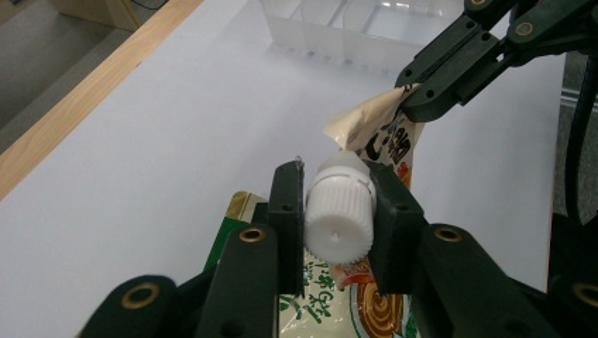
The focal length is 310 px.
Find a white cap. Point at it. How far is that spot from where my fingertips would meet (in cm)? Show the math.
Where the fingertips would meet: at (327, 186), depth ~ 11.2 cm
White cap: at (342, 195), depth ~ 8.5 cm
Forward = object depth - fingertip depth = 8.5 - 11.2 = -2.7 cm
Right of the fingertips ~ 0.2 cm
Down from the fingertips ~ 0.1 cm
Straight-line distance = sqrt(forward**2 + right**2 + down**2) = sqrt((-2.7)**2 + 0.2**2 + 0.1**2) = 2.7 cm
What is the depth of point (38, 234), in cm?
29.6
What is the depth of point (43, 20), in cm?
164.4
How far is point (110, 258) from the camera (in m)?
0.276
